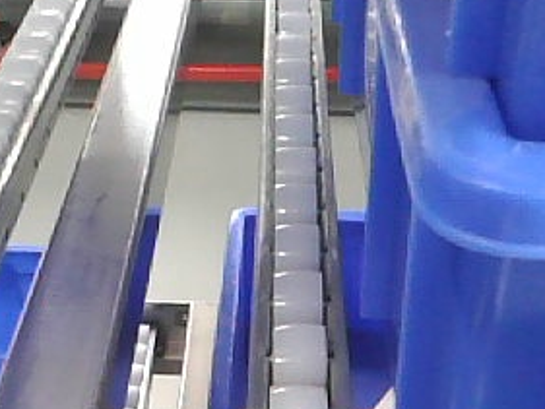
| farther from camera (the spot at (132, 188) vs the spot at (489, 280)) | The spot at (132, 188) |
| Distance (the spot at (55, 55), the spot at (132, 188)) | 21.4 cm |
| lens-to-spot at (154, 167) distance | 49.5 cm |
